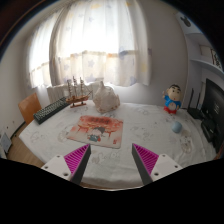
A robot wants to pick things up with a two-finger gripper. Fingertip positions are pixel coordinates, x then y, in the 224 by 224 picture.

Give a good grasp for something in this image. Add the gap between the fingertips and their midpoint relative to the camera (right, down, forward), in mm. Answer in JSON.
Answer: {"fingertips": [[170, 125], [181, 131]], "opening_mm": 88, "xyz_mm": [379, 100, 406]}

